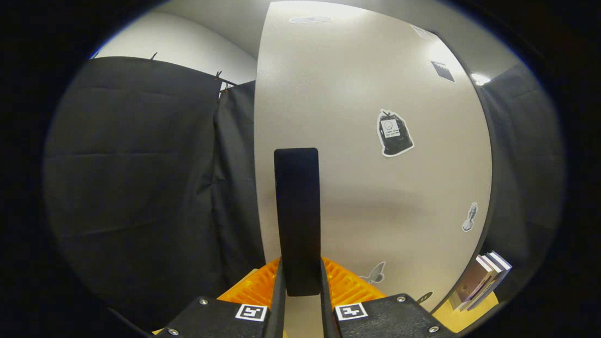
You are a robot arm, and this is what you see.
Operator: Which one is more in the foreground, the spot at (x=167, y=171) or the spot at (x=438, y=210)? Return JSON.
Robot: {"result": "spot at (x=438, y=210)"}
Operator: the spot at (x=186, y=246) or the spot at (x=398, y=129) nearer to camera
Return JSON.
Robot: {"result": "spot at (x=398, y=129)"}
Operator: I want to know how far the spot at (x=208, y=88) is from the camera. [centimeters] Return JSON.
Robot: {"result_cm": 99.0}
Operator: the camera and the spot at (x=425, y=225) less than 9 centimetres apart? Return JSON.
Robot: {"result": false}
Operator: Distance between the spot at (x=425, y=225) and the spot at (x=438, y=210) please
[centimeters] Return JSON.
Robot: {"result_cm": 2.9}
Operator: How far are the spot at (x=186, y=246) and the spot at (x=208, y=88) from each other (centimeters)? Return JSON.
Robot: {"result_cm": 113.4}
